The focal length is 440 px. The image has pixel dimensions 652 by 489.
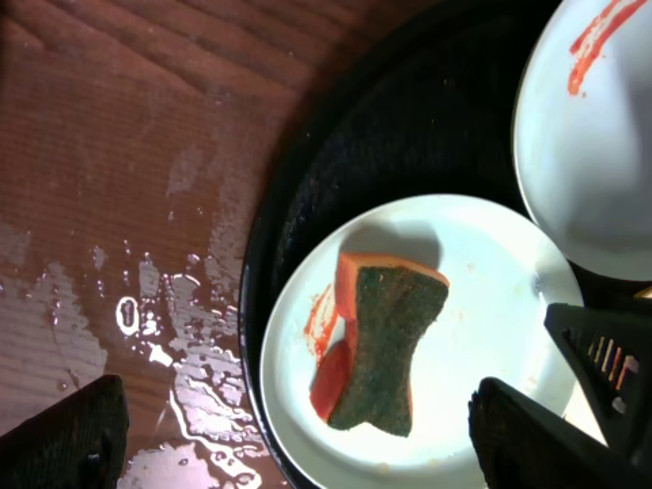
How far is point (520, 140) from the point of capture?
0.228 metres

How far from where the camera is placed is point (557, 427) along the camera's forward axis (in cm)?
7.2

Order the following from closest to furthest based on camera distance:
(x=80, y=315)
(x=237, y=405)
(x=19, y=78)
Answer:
1. (x=19, y=78)
2. (x=80, y=315)
3. (x=237, y=405)

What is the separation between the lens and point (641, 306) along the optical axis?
229 millimetres

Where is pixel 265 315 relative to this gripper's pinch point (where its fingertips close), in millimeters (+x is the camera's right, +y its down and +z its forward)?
(-26, 5, 142)

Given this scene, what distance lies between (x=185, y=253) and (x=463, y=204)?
0.149 m

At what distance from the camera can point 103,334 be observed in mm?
231

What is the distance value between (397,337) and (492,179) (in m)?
0.103

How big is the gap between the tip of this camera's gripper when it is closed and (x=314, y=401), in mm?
165

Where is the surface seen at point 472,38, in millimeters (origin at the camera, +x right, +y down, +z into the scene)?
(74, -105, 229)

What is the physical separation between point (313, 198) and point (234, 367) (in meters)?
0.105

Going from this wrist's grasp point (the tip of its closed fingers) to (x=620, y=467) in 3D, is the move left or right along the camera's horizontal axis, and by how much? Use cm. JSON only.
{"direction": "right", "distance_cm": 4.7}

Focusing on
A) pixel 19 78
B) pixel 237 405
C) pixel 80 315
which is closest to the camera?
pixel 19 78

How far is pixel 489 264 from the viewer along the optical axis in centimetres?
25.7

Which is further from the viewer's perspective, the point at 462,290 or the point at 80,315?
the point at 462,290

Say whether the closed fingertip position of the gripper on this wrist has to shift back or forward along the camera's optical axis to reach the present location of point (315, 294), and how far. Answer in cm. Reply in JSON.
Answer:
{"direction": "forward", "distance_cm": 14.7}

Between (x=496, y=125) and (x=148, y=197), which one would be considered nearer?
(x=148, y=197)

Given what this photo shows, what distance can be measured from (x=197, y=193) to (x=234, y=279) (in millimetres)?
50

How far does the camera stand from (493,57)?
23.5 centimetres

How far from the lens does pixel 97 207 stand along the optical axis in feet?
0.716

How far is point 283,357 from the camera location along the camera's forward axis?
0.244 meters

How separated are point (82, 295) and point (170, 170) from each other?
81 mm

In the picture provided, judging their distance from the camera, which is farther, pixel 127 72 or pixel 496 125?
pixel 496 125

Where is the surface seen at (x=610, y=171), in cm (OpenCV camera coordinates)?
(15.7, -4.0, 25.2)

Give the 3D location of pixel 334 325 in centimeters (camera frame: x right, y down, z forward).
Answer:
(0.5, 4.5, 24.8)

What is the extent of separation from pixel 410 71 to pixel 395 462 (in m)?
0.228

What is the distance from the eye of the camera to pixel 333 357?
247 mm
